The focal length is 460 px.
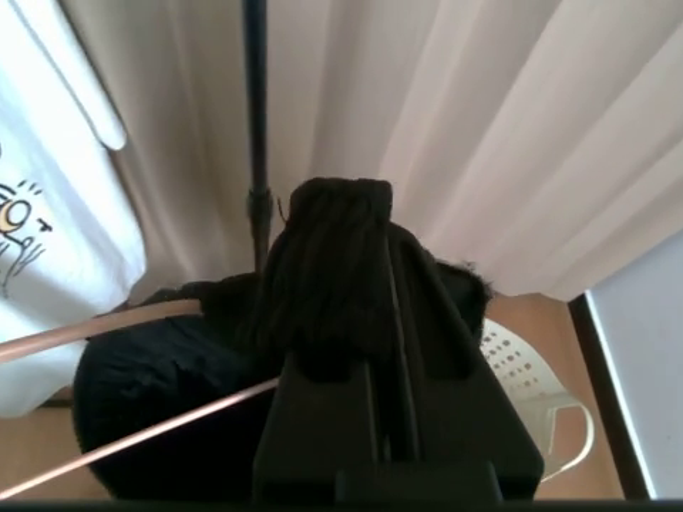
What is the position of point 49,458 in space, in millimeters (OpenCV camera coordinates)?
(-720, 498, 1092)

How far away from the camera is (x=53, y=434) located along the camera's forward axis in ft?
3.672

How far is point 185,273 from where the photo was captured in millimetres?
1287

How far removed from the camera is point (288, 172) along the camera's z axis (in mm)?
898

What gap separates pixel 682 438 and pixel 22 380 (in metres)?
1.359

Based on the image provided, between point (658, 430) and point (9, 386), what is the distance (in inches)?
54.37

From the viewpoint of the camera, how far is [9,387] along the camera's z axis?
761 mm

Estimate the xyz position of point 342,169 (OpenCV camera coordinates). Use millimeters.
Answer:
(-1, -166, 883)

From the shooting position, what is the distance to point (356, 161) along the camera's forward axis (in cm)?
87.1

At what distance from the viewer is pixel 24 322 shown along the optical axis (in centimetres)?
77.3

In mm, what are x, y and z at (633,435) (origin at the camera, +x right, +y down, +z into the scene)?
(745, 460, 1170)

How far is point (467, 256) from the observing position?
122.8 centimetres

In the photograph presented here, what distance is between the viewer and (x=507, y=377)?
45.21 inches

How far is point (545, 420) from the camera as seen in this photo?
1022 millimetres
